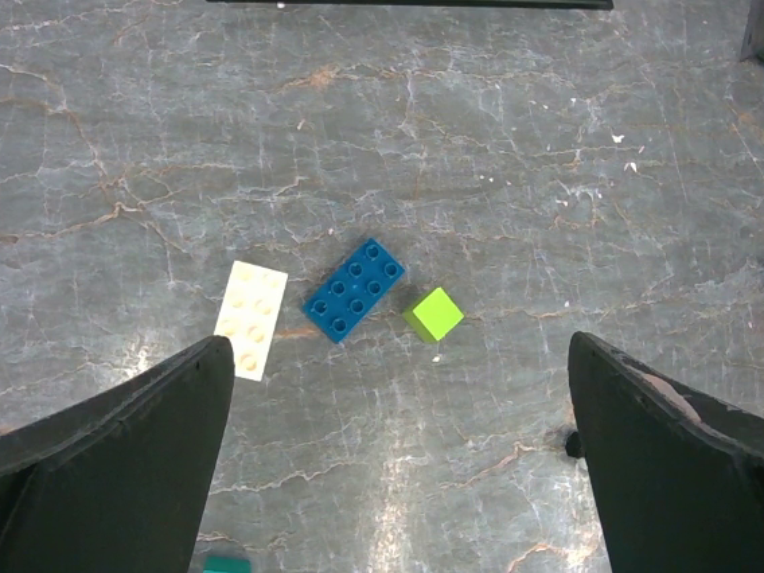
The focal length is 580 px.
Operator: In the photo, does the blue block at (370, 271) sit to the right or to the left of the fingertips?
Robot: left
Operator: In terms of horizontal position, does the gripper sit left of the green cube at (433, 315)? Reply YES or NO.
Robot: YES
